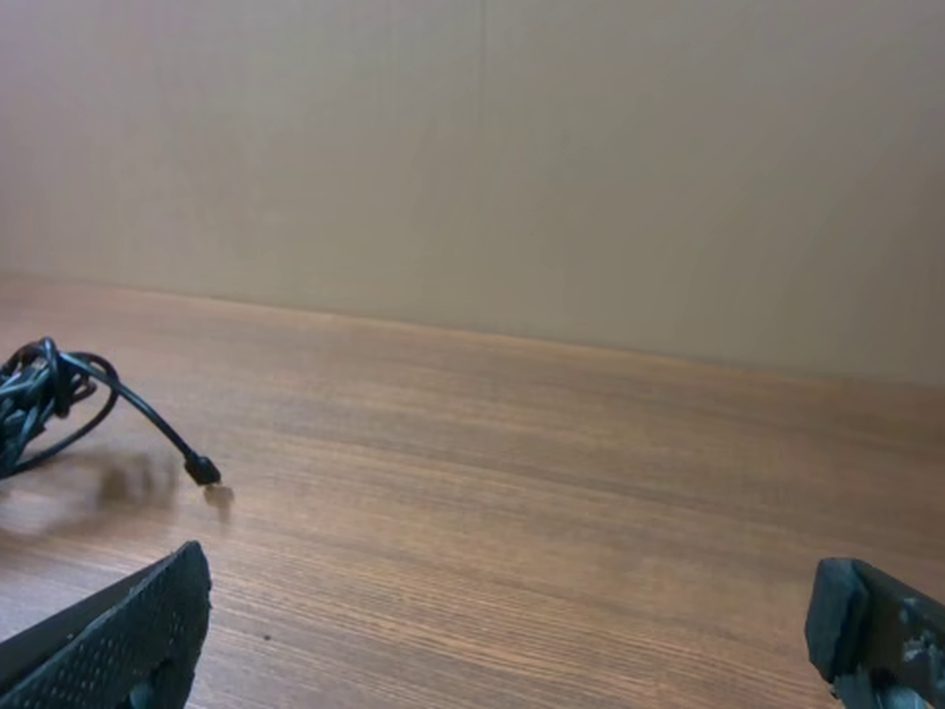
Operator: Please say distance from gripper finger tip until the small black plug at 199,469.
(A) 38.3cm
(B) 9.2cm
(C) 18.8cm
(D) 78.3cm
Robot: A
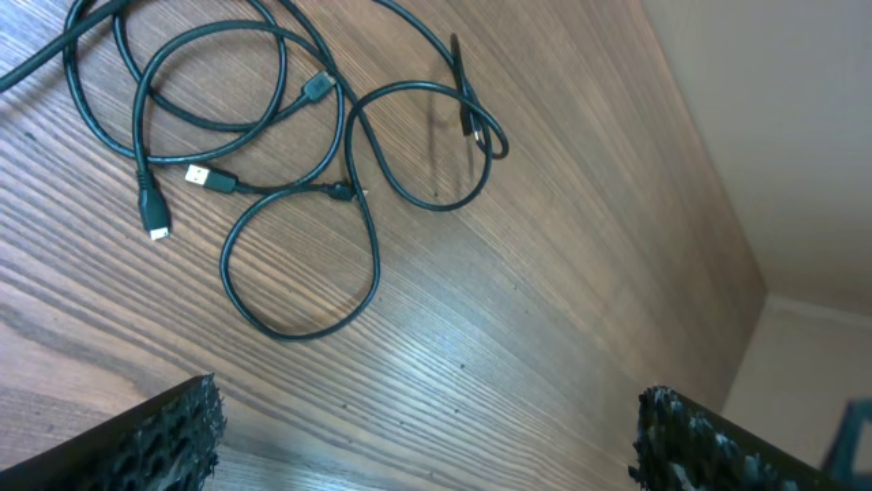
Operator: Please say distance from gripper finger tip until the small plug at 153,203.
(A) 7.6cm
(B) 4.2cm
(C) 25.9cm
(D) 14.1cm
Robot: C
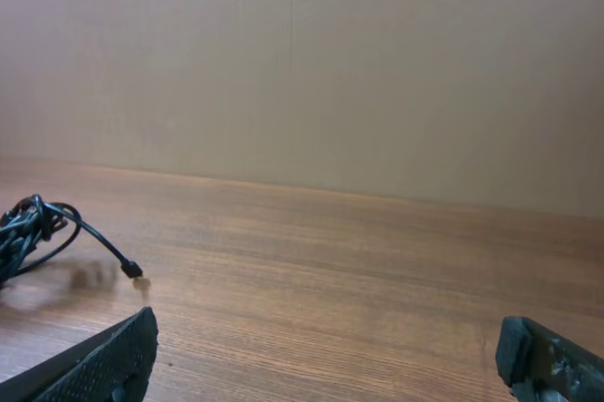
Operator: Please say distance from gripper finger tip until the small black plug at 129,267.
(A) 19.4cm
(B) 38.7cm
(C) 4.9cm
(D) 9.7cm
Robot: B
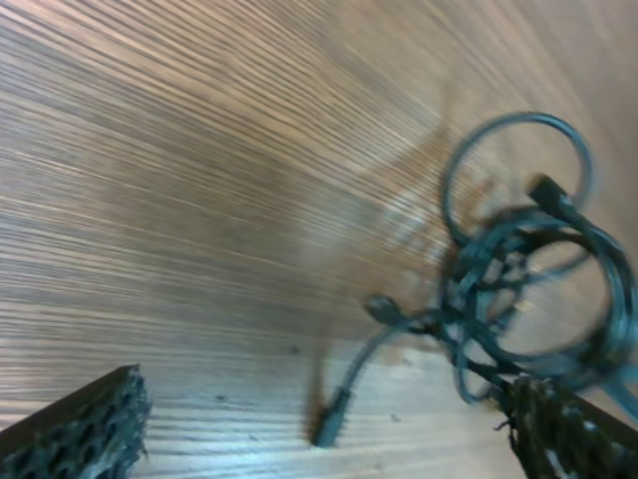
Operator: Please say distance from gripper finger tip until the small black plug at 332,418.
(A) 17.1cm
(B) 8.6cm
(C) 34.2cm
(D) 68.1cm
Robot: A
